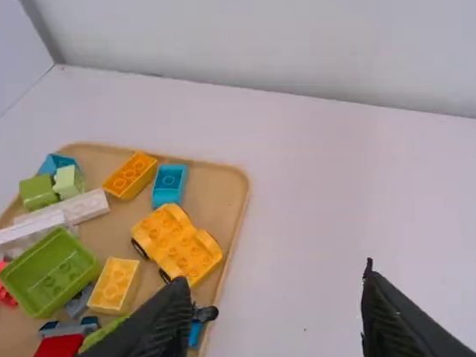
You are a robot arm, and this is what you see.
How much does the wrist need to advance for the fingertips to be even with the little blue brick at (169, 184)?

Approximately 27.8cm.

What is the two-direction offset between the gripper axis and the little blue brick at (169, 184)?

Move 12.4cm left and 11.7cm down.

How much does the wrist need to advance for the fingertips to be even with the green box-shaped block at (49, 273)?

Approximately 17.6cm.

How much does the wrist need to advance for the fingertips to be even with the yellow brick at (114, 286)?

Approximately 16.5cm.

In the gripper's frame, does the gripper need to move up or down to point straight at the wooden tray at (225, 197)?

Move the gripper down.

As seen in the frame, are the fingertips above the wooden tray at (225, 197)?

No.

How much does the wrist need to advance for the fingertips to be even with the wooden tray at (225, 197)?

Approximately 28.4cm.

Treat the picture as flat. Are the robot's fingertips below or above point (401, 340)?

In the picture, the robot's fingertips are above point (401, 340).

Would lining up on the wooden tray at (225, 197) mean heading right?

No

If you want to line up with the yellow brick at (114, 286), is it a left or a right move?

Going by the photo, left.

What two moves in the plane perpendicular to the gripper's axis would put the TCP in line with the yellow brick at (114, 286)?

Move 15.2cm left and 16.6cm down.

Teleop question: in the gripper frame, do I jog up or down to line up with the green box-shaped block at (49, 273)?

You'd move down.

